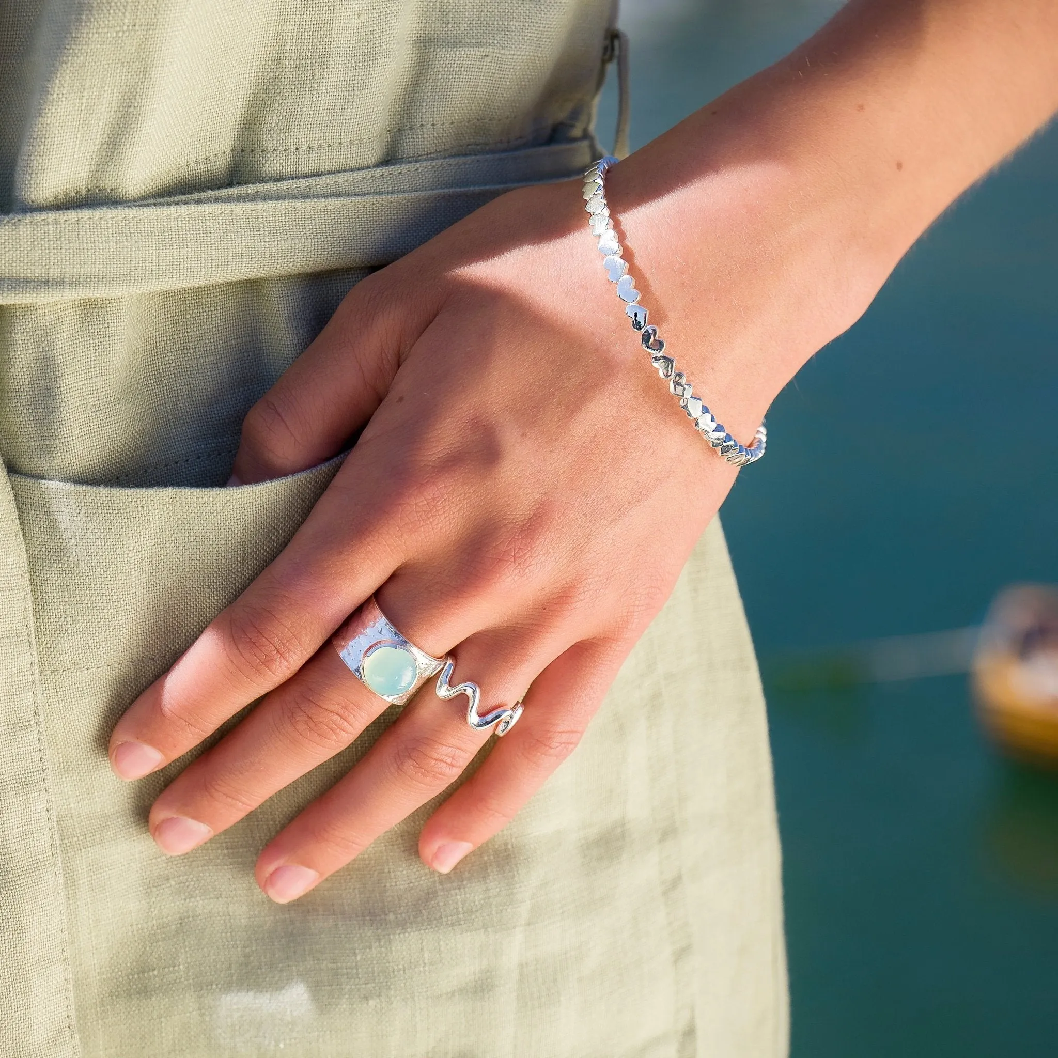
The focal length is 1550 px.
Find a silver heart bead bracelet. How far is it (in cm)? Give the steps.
Pixel: (650, 330)
Opposite edges: (584, 173), (734, 466)
Size in the image = √((734 - 584)² + (466 - 173)²) = 329 px
Physical size ≈ 6.4 cm
Depth = focal length · physical size / size in the image = 1550 · 6.4 / 329 = 30.2 cm
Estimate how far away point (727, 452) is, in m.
0.312
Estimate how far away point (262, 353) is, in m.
0.314
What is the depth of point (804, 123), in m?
0.301
